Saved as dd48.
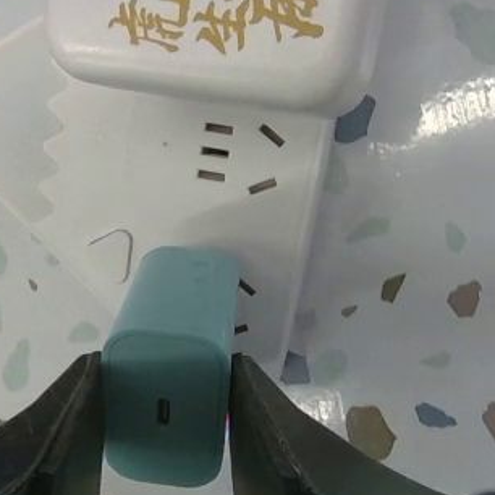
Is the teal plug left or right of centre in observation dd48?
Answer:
left
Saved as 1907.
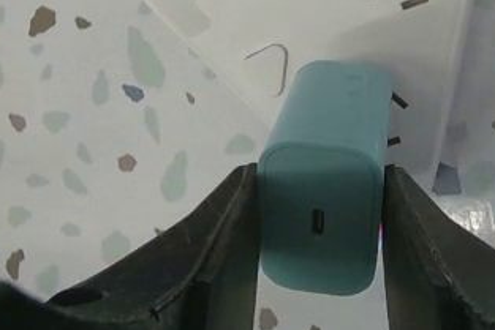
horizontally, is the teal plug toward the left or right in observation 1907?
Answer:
right
